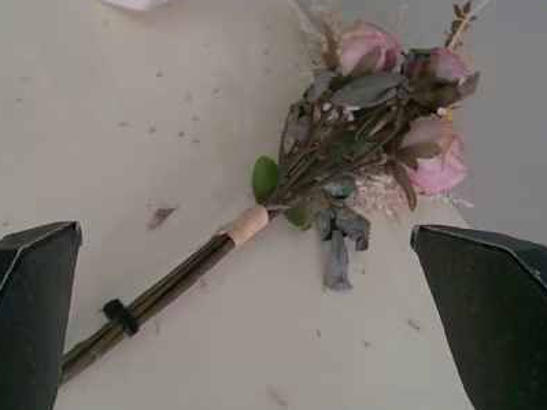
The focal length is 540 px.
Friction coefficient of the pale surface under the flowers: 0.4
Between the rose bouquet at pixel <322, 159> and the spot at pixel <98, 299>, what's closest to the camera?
The spot at pixel <98, 299> is nearer.
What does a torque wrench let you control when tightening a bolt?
The torque applied to it
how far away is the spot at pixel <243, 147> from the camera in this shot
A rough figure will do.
Maybe 32 cm.
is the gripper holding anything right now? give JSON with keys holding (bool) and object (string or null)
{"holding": false, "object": null}
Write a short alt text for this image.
A dried bouquet of pink flowers lies on a pale surface with scattered bits around it, between two dark gripper fingers.
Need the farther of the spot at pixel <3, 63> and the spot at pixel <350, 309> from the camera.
That would be the spot at pixel <350, 309>.
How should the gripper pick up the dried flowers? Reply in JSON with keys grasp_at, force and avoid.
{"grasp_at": "bundled stems", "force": "gentle", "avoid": "petals and dry leaves"}
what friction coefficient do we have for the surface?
0.4
